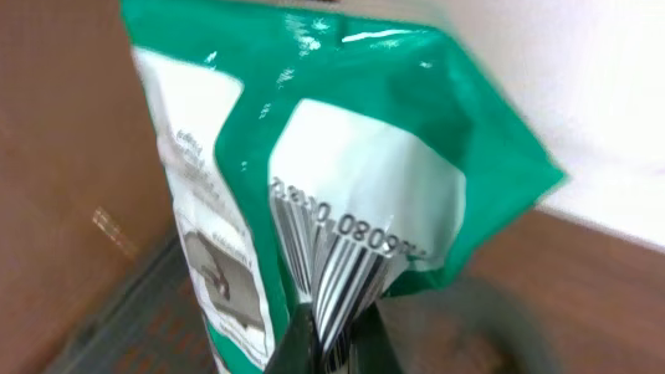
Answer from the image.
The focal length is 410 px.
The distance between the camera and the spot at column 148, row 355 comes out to 0.341 m.
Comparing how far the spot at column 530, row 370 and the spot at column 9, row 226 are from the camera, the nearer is the spot at column 9, row 226.
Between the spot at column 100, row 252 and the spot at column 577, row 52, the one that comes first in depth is the spot at column 100, row 252.
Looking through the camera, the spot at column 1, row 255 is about 0.312 m away.
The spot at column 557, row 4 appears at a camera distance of 0.416 m.
